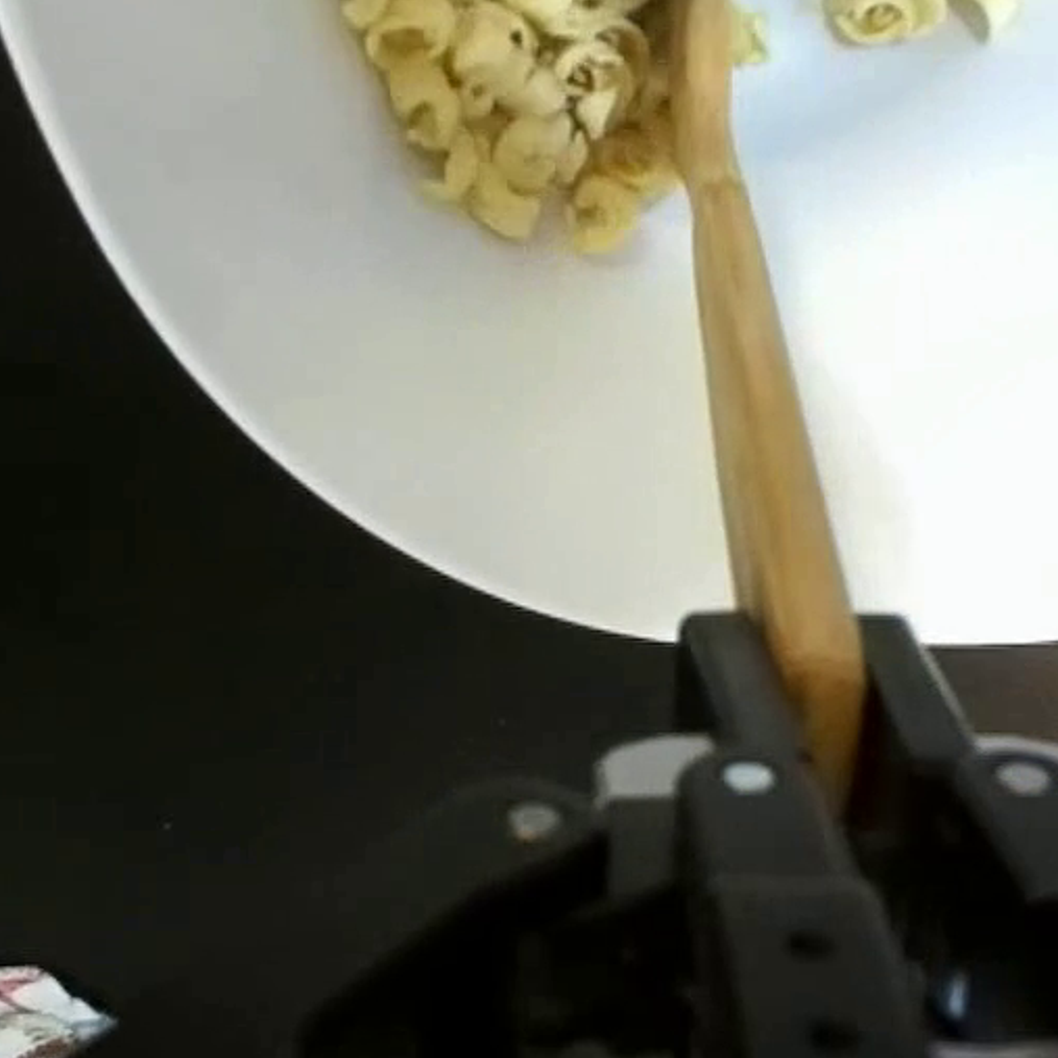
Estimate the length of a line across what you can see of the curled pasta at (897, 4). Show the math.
Physical size ≈ 2.9 cm
Opposite edges: (825, 4), (944, 4)
Size in the image = 944 - 825 = 119 px
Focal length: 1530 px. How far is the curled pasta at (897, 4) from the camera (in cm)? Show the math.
Depth = focal length × physical size / size in the image = 1530 × 2.9 / 119 = 37.3 cm
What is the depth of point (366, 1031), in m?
0.099
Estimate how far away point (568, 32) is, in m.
0.355
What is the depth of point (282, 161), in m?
0.356
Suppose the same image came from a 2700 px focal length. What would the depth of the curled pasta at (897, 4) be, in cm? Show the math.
Depth = focal length × physical size / size in the image = 2700 × 2.9 / 119 = 65.8 cm
